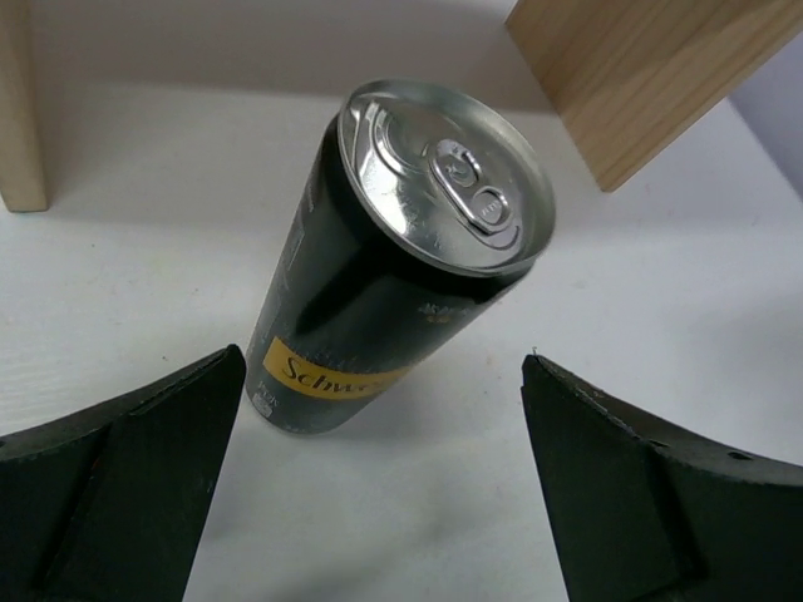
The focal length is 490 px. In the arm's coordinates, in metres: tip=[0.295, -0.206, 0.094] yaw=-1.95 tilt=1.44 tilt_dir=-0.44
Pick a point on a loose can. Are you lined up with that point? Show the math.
Loose can: pixel (389, 276)
Going straight down, the gripper lands at: (380, 362)
Gap right in the picture ≈ -0.018 m
Gap up in the picture ≈ -0.006 m, ignoring height (the point only appears above the landing spot because of the viewpoint)
Picture right, in the arm's axes = (cos(yaw), sin(yaw)) = (cos(-1.95), sin(-1.95)) = (-0.370, -0.929)
Picture up, in the arm's axes = (-sin(yaw), cos(yaw)) = (0.929, -0.370)
Move = gap right * picture right + gap up * picture up = -0.018 * (-0.370, -0.929) + (-0.006) * (0.929, -0.370) = (0.001, 0.019) m
Goal = tip + move = (0.295, -0.206) + (0.001, 0.019) = (0.296, -0.187) m
Distance to move = sqrt(0.001^2 + 0.019^2) = 0.019 m
Lined up (within 0.02 m)? 0.019 < 0.02, so yes
